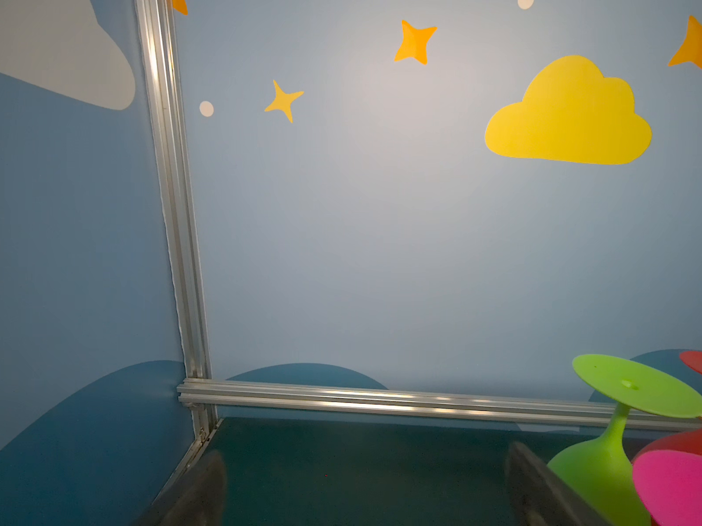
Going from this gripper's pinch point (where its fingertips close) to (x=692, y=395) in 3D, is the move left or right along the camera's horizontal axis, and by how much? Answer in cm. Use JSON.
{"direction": "right", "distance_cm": 23.7}

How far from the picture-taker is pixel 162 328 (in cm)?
48.4

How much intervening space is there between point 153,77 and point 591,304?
770mm

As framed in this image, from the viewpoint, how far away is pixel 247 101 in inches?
18.42

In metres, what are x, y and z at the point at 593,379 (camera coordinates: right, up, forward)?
(0.181, -0.081, 0.205)

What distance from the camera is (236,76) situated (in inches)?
18.22

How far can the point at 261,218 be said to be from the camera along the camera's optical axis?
500mm

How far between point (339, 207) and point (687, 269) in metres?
0.604

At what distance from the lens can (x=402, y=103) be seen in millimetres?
455

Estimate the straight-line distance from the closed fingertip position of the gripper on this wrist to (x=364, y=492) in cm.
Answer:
43.3

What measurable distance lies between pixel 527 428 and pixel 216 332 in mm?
622

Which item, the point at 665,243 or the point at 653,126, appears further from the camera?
the point at 665,243

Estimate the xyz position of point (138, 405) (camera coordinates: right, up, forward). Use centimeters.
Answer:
(-31.1, -19.6, 43.0)

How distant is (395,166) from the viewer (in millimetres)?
473

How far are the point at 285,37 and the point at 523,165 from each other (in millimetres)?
391

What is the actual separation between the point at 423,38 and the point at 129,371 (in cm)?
60.0

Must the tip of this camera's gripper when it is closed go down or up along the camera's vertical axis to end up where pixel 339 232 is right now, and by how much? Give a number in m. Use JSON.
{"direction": "up", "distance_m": 0.103}

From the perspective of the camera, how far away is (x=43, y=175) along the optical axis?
0.322 meters

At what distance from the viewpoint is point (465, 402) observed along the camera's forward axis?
20.06 inches

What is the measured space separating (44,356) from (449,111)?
1.872 ft

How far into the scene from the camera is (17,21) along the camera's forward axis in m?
0.308

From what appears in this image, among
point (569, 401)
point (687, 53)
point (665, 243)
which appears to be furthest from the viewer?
point (569, 401)

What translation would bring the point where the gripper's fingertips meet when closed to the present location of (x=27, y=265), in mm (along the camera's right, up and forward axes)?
(-319, 57, 215)

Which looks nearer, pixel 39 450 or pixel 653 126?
pixel 39 450

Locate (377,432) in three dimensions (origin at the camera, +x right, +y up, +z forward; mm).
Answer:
(52, -302, 534)

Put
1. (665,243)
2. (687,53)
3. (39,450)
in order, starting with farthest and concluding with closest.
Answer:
(665,243) → (687,53) → (39,450)

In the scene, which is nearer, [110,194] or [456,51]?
[110,194]
